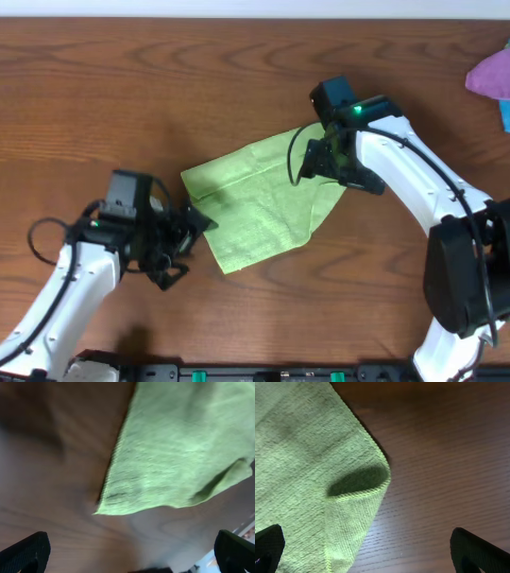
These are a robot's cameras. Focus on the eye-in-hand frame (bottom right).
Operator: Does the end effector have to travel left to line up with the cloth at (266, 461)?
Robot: yes
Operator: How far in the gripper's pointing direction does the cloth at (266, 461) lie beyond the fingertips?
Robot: approx. 6.6 cm
